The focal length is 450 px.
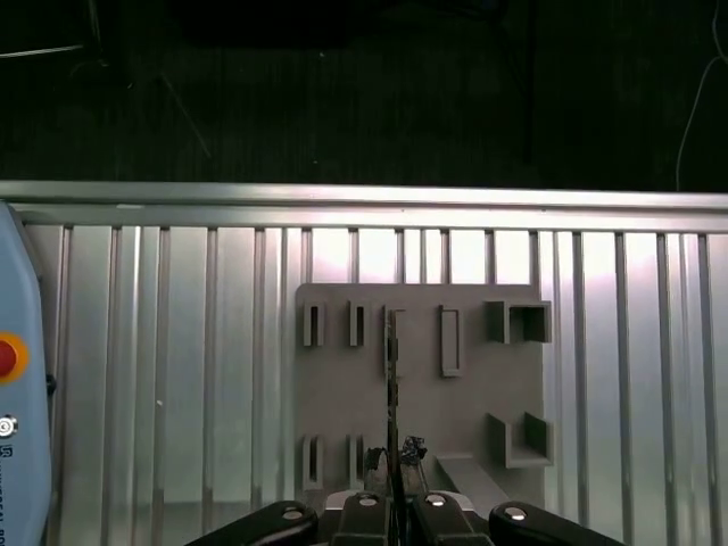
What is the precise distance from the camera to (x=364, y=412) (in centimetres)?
37.1

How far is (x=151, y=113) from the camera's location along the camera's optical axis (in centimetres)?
116.5

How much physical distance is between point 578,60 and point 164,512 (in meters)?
1.437

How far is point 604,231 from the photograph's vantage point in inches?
15.81

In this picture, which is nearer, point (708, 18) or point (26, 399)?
point (26, 399)

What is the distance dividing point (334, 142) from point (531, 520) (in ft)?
3.837

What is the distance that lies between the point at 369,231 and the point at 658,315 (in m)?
0.268

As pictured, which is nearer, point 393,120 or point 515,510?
point 515,510

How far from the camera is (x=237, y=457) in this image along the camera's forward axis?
36.8 cm

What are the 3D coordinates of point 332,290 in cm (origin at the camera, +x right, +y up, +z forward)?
(-2.6, -1.1, 37.5)

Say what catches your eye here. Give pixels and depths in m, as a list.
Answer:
- fixture tray (421, 422): 0.373 m

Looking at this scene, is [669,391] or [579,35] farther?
[579,35]

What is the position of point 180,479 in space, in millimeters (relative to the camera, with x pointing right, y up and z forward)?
(-150, -165, 365)

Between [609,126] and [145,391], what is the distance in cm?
135.2

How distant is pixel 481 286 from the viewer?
15.10 inches

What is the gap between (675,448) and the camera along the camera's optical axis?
38.9cm

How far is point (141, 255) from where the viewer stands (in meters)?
0.374

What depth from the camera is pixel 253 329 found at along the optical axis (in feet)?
1.231
